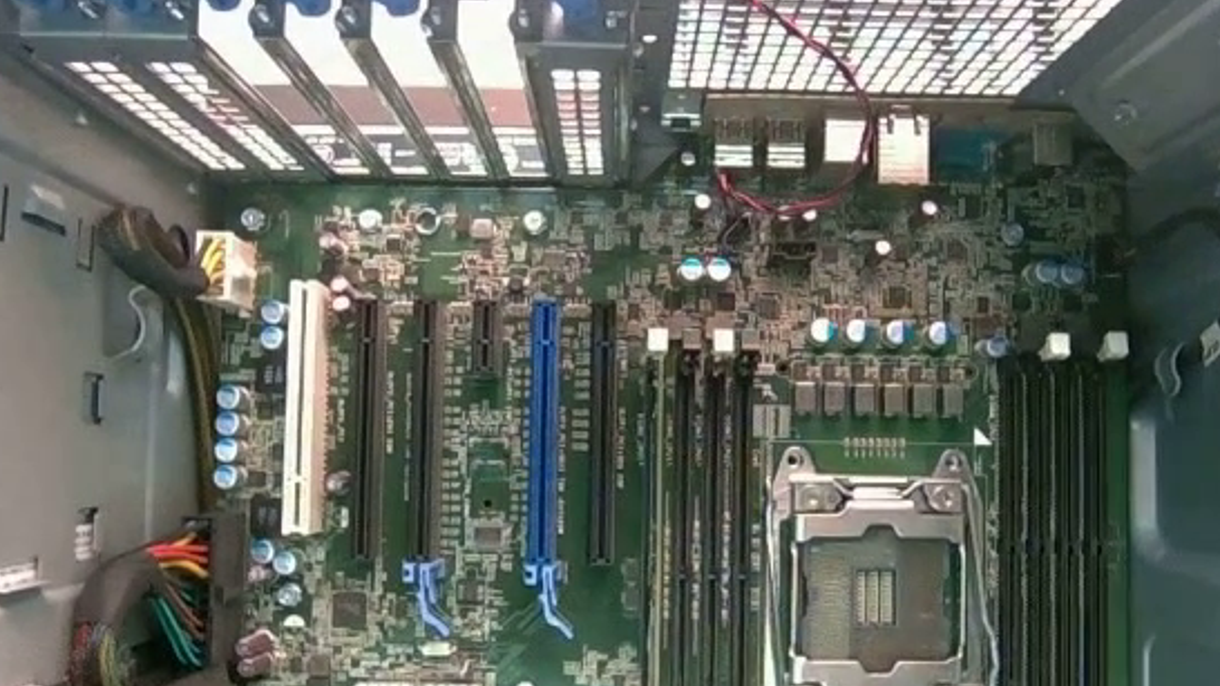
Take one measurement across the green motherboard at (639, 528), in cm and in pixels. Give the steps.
True span ≈ 29.9 cm
Opposite edges: (275, 538), (1122, 515)
Span in pixels = √((1122 − 275)² + (538 − 515)²) = 847 px
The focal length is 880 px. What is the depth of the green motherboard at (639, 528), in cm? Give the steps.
Depth = focal length × true span / span in pixels = 880 × 29.9 / 847 = 31.1 cm
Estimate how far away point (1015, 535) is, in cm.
30.8
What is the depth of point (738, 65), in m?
0.26
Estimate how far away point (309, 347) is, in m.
0.30
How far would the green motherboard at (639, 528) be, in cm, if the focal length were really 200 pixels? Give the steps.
Depth = focal length × true span / span in pixels = 200 × 29.9 / 847 = 7.1 cm
